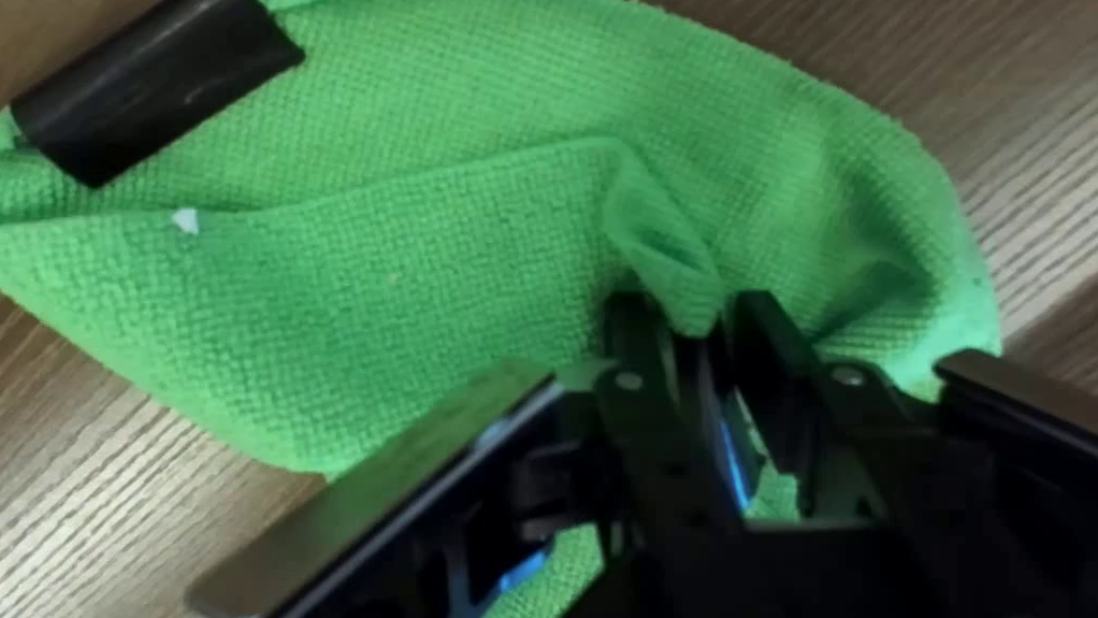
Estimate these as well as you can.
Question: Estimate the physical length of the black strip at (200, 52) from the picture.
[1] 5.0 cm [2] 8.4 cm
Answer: 1

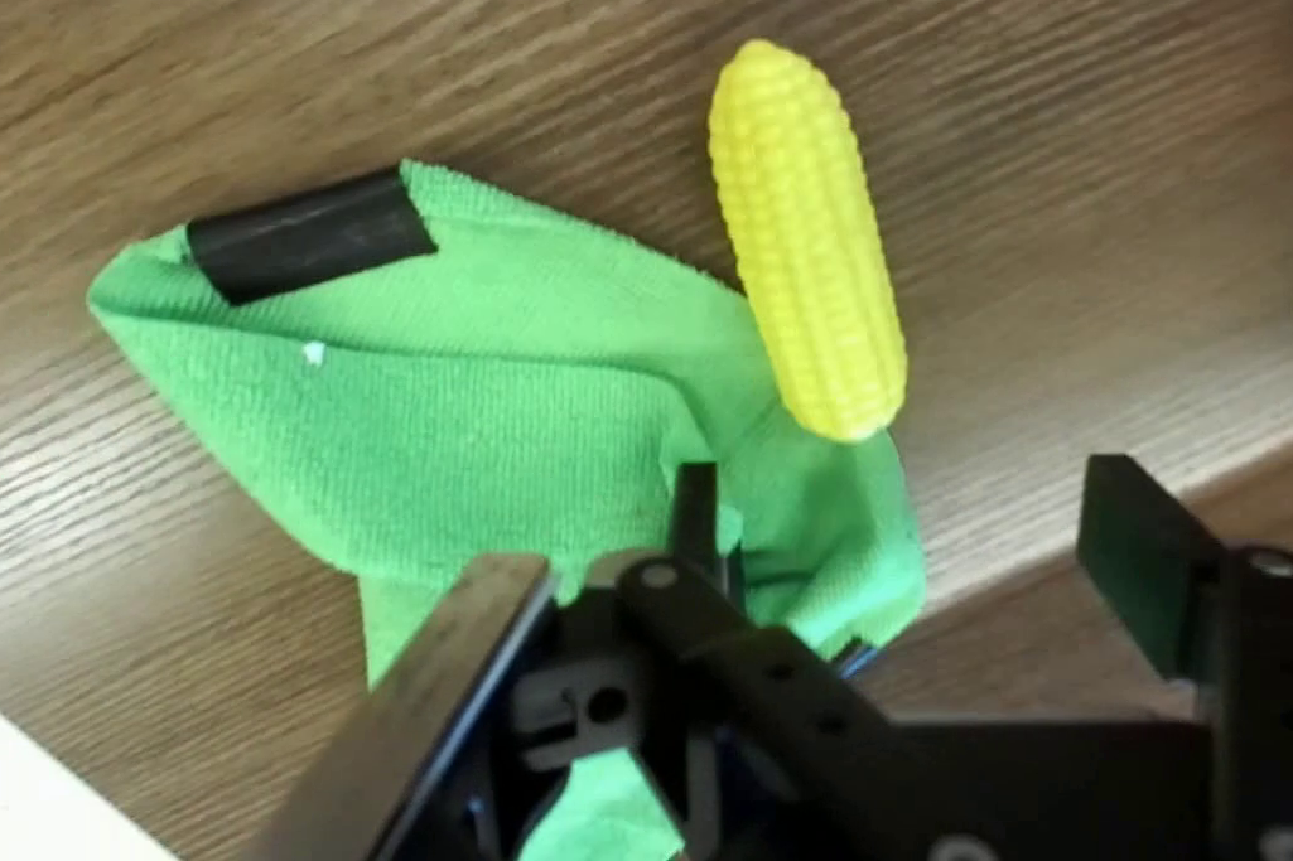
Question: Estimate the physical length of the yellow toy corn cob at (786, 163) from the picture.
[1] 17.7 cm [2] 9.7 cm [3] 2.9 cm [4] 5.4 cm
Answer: 2

